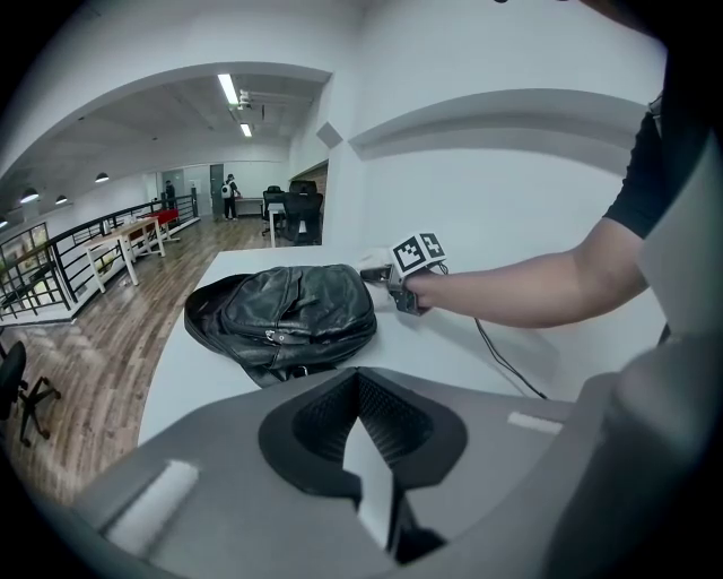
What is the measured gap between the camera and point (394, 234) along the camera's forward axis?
3.542 ft

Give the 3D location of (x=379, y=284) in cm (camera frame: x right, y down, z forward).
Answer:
(5.0, -0.7, 40.5)

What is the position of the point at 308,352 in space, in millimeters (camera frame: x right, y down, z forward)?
(-68, 90, 222)

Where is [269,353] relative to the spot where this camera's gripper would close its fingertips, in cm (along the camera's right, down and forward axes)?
(-12.6, 3.5, 9.5)

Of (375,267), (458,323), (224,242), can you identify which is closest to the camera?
(375,267)

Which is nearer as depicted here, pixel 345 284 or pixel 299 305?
pixel 299 305

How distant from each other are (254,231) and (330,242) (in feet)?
10.503

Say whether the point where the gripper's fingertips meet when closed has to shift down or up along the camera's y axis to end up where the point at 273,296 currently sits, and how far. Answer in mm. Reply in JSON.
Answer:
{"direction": "up", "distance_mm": 35}

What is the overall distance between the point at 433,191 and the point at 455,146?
0.805 ft

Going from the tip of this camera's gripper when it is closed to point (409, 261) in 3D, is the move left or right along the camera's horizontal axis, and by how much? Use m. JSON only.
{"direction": "right", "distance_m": 0.086}

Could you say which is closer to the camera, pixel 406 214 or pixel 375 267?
pixel 375 267

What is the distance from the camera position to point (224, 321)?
0.820ft

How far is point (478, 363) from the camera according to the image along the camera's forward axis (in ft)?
1.044

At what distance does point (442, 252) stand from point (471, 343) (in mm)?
252

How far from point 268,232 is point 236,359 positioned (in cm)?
422.9

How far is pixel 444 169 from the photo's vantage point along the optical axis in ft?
2.201

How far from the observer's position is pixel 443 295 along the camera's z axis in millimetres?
289

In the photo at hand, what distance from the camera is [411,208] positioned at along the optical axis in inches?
35.82

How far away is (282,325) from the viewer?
0.789 ft

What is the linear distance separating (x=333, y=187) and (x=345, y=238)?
0.489 meters

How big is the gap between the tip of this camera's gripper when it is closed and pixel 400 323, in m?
0.320

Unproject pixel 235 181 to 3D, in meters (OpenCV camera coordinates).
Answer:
(-3.930, -3.403, 4.262)

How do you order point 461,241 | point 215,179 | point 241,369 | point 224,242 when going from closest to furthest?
point 241,369
point 461,241
point 224,242
point 215,179

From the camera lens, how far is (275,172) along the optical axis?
4.632m

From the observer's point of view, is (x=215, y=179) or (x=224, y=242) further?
(x=215, y=179)

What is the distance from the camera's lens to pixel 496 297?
21.9 cm

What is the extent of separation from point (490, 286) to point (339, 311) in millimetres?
245
